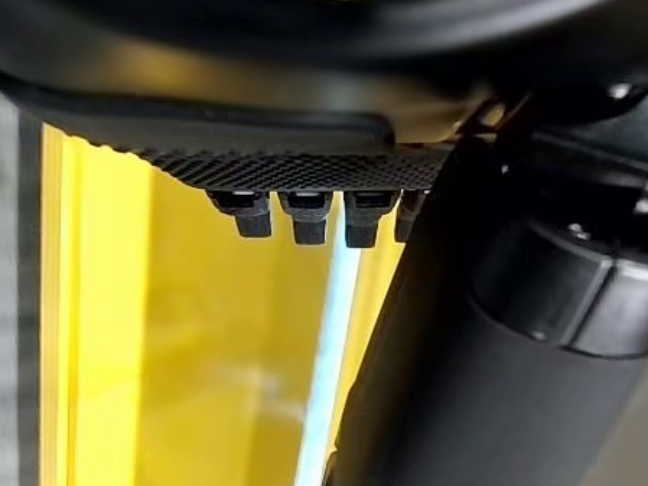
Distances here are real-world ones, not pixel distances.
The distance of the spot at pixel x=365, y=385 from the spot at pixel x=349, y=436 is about 1.1 cm.
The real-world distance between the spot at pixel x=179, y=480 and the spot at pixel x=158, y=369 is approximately 17.5 cm.
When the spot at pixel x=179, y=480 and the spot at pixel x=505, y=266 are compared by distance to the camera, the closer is the spot at pixel x=505, y=266.
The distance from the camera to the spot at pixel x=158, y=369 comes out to 53.5 cm.
